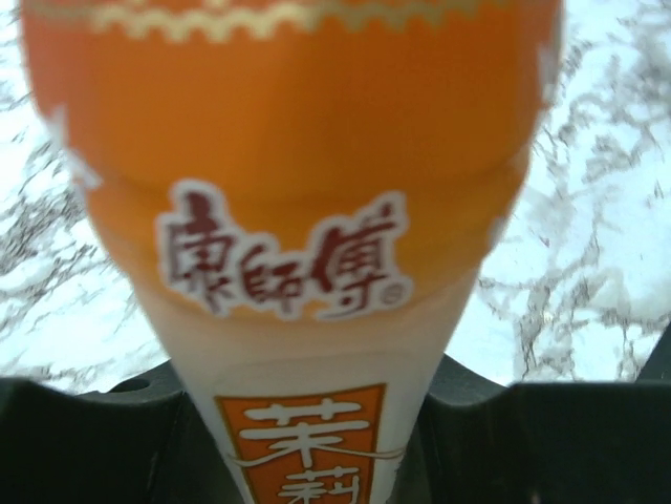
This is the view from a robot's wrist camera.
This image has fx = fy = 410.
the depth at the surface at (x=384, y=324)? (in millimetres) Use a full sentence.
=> Along the camera's viewing axis, the surface at (x=384, y=324) is 56 mm out.
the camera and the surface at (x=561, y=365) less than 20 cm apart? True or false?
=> False.
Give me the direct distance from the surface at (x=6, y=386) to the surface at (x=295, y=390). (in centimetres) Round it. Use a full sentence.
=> The estimated distance from the surface at (x=295, y=390) to the surface at (x=6, y=386) is 4 cm.
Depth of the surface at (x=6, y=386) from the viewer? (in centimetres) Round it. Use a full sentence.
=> The distance between the lens and the surface at (x=6, y=386) is 3 cm.
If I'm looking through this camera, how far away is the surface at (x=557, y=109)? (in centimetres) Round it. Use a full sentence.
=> The estimated depth of the surface at (x=557, y=109) from the camera is 41 cm.
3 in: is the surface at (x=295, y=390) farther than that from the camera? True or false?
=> False.
